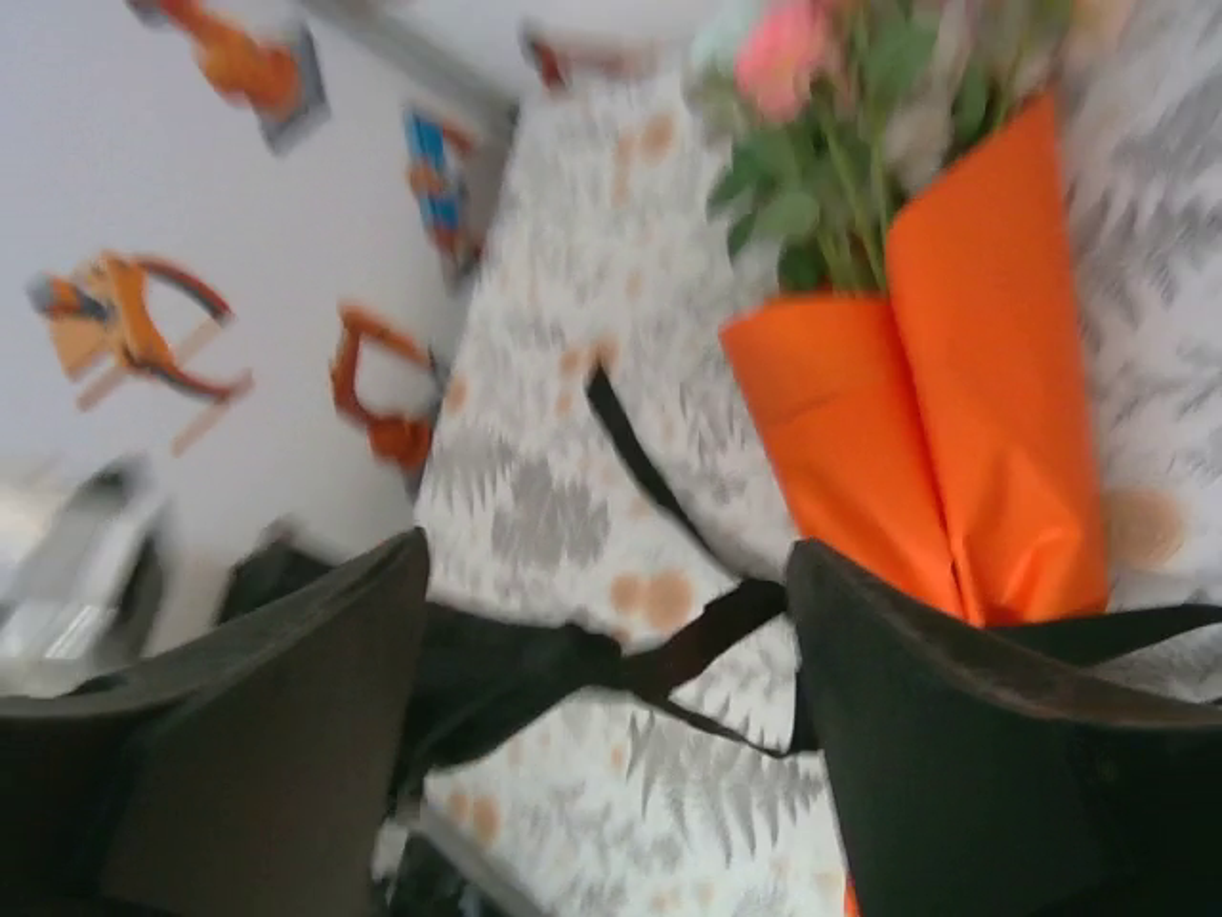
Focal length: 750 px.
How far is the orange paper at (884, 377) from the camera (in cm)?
35.9
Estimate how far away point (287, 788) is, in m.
0.086
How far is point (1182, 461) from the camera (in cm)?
35.0
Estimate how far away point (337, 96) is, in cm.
75.6
